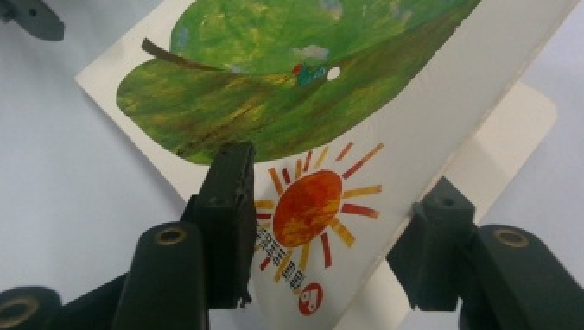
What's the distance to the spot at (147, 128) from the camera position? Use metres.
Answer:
0.179 metres.
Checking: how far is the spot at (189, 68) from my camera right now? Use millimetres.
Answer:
186 millimetres.
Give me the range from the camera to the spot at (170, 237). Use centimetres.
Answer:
7.1 centimetres.
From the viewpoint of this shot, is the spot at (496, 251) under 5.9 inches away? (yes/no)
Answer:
Yes.
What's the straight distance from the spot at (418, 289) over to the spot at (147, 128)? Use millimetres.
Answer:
147 millimetres.
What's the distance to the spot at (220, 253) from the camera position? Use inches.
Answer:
3.0 inches.
